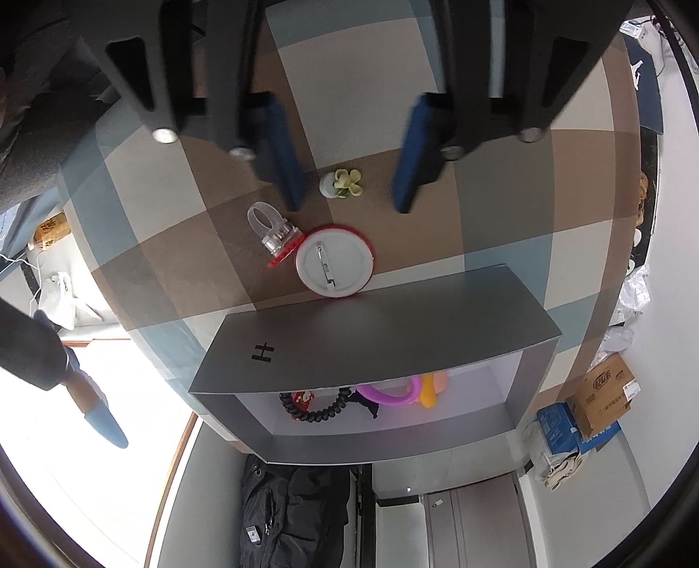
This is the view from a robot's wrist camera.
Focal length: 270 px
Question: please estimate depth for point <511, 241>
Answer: 0.134 m or so.

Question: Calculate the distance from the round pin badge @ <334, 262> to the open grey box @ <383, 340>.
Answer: ~0.048 m

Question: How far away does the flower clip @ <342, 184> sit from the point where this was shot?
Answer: Around 0.114 m.

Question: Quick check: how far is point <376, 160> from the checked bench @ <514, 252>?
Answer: Straight line: 0.096 m.

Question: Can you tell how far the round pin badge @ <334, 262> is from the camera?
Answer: 0.140 m from the camera.

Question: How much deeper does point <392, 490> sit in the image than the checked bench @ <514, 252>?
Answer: It's 1.407 m deeper.

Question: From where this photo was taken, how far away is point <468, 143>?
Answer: About 0.070 m from the camera.

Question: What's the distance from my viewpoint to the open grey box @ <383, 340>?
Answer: Somewhere near 0.115 m.

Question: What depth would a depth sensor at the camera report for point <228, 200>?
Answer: Close to 0.125 m.

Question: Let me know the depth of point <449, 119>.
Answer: The camera is 0.065 m from point <449, 119>.

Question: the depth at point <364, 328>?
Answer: 0.125 m.

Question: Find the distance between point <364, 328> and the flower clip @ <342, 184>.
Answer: That's roughly 0.067 m.

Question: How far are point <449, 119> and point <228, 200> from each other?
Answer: approx 0.110 m

